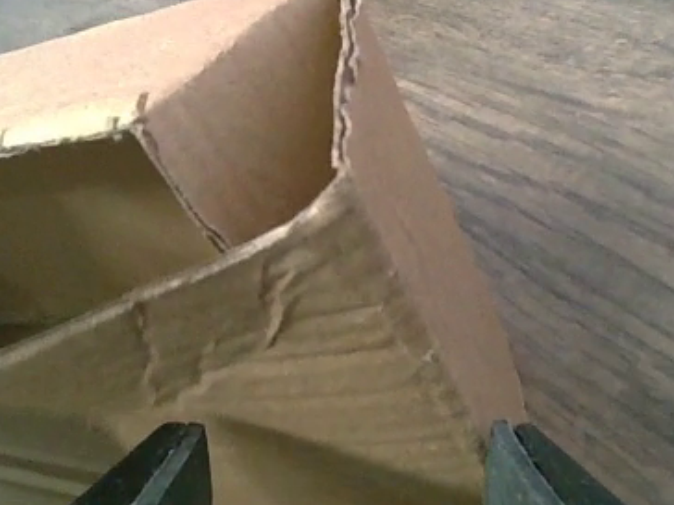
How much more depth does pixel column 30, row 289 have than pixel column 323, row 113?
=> ~110 mm
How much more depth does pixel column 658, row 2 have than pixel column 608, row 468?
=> ~76 mm
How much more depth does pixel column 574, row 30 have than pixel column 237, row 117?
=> ~129 mm
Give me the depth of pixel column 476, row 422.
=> ~95 mm
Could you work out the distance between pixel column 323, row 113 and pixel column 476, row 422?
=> ~47 mm
